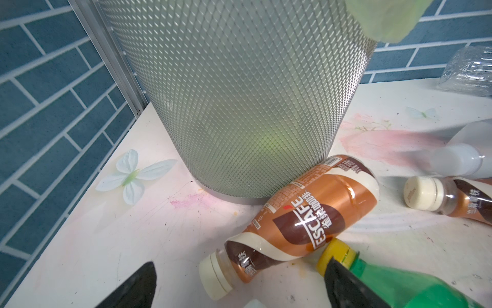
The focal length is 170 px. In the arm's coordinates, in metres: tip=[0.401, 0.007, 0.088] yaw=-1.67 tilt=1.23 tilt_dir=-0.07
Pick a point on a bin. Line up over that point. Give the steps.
Bin: pixel (239, 106)
Spot straight below the gripper: (245, 298)
Error right in the image ~ 0.006 m, after correcting for the viewing angle (in raw pixels, the point is left of the landing spot)
Error up in the image ~ 0.076 m
Image right, in the arm's axes = (cos(yaw), sin(yaw)) = (cos(-1.67), sin(-1.67)) = (-0.099, -0.995)
Image up, in the arm's axes = (-sin(yaw), cos(yaw)) = (0.995, -0.099)
Move = error right * image right + error up * image up = 0.006 * (-0.099, -0.995) + 0.076 * (0.995, -0.099) = (0.075, -0.013) m
Goal = tip + move = (0.401, 0.007) + (0.075, -0.013) = (0.476, -0.006) m
Distance to move = sqrt(0.075**2 + (-0.013)**2) = 0.076 m
Already lined up (within 0.02 m)? 0.076 >= 0.02, so no
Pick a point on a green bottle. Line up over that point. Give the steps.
Green bottle: pixel (399, 288)
Spot straight below the gripper: (245, 298)
Error right in the image ~ 0.099 m
Error up in the image ~ -0.006 m, after correcting for the viewing angle (in raw pixels, the point is above the landing spot)
Image right, in the arm's axes = (cos(yaw), sin(yaw)) = (cos(-1.67), sin(-1.67)) = (-0.099, -0.995)
Image up, in the arm's axes = (-sin(yaw), cos(yaw)) = (0.995, -0.099)
Move = error right * image right + error up * image up = 0.099 * (-0.099, -0.995) + (-0.006) * (0.995, -0.099) = (-0.016, -0.098) m
Goal = tip + move = (0.401, 0.007) + (-0.016, -0.098) = (0.385, -0.091) m
Distance to move = sqrt((-0.016)**2 + (-0.098)**2) = 0.099 m
Already lined up (within 0.02 m)? 0.099 >= 0.02, so no
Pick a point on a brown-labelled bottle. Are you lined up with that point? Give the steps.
Brown-labelled bottle: pixel (306, 221)
Spot straight below the gripper: (245, 298)
Error right in the image ~ 0.052 m
Error up in the image ~ 0.035 m
Image right, in the arm's axes = (cos(yaw), sin(yaw)) = (cos(-1.67), sin(-1.67)) = (-0.099, -0.995)
Image up, in the arm's axes = (-sin(yaw), cos(yaw)) = (0.995, -0.099)
Move = error right * image right + error up * image up = 0.052 * (-0.099, -0.995) + 0.035 * (0.995, -0.099) = (0.030, -0.055) m
Goal = tip + move = (0.401, 0.007) + (0.030, -0.055) = (0.431, -0.048) m
Distance to move = sqrt(0.030**2 + (-0.055)**2) = 0.063 m
Lined up (within 0.02 m)? 0.063 >= 0.02, so no
